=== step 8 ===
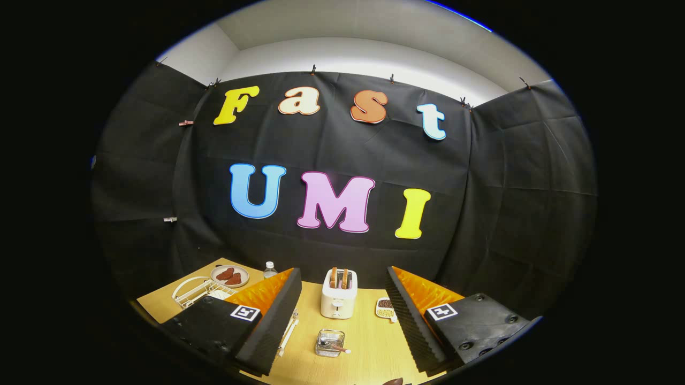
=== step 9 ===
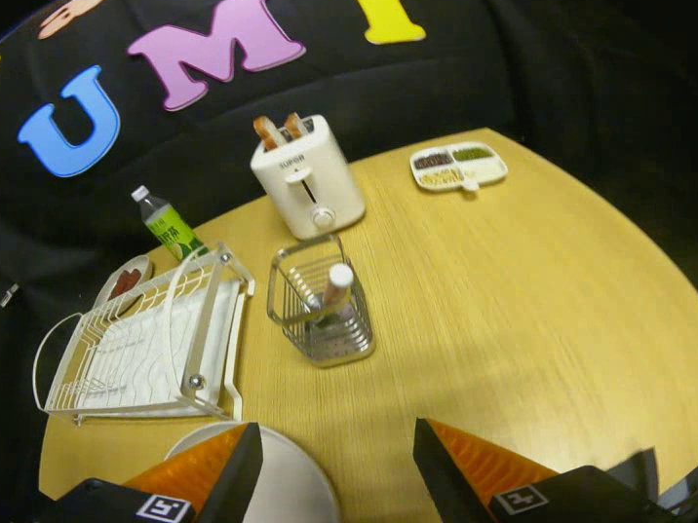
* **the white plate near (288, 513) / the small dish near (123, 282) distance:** 28 in
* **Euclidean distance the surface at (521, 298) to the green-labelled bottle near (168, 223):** 22 in
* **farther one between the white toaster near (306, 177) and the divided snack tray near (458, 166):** the divided snack tray
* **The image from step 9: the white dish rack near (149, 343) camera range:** 17 in
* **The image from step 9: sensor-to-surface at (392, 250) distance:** 17 in
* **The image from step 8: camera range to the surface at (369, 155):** 33 in
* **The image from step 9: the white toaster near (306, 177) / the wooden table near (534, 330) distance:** 13 in
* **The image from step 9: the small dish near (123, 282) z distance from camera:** 25 in
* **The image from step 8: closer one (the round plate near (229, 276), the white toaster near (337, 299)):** the white toaster
